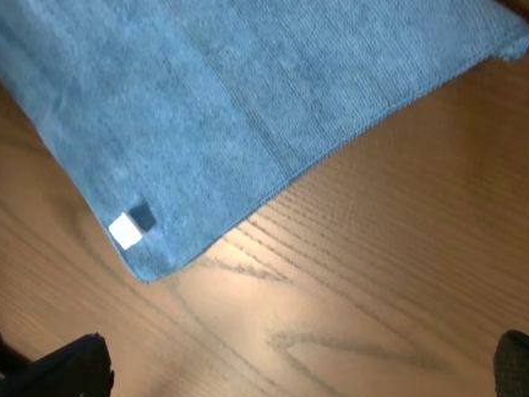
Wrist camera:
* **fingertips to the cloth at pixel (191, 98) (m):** 0.199
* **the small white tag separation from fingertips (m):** 0.229
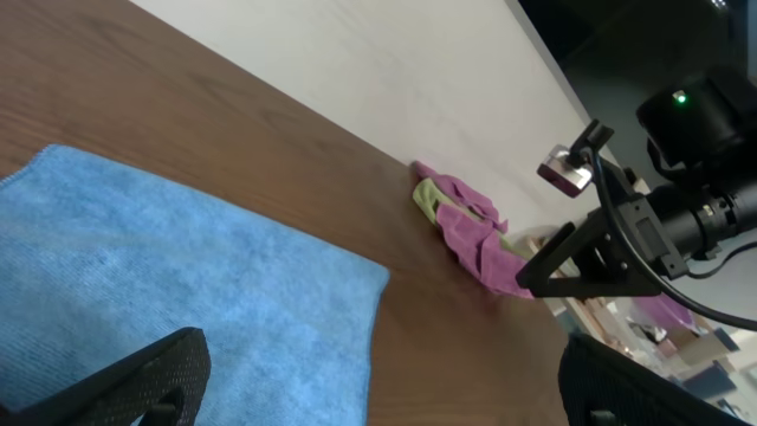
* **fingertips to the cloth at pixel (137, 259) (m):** 0.218
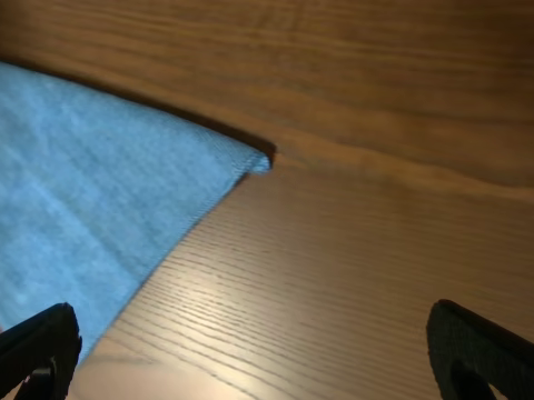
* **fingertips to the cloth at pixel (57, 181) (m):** 0.260
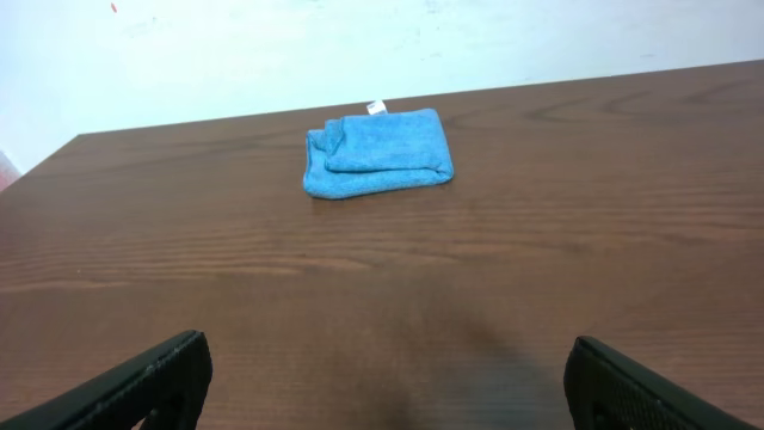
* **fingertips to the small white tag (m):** 0.439
